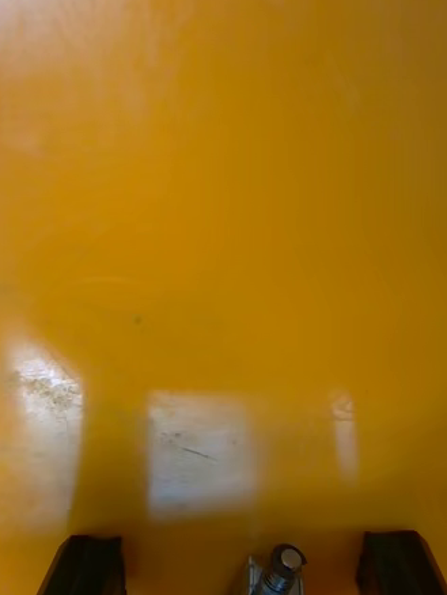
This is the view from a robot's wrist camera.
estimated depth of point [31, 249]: 7 centimetres
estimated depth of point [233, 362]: 8 centimetres
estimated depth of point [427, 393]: 8 centimetres
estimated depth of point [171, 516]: 9 centimetres
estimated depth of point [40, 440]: 9 centimetres
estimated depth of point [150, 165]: 6 centimetres
